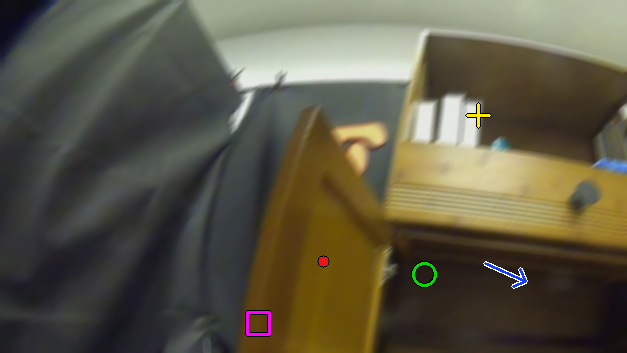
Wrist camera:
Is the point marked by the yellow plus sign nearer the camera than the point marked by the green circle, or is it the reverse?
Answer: point marked by the yellow plus sign
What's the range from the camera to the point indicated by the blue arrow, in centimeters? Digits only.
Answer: 55.6
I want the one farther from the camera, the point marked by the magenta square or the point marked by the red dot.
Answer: point marked by the red dot
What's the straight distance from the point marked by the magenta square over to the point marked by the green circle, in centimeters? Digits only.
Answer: 60.6
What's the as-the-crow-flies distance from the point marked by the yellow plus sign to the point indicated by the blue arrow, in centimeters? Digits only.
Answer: 44.7
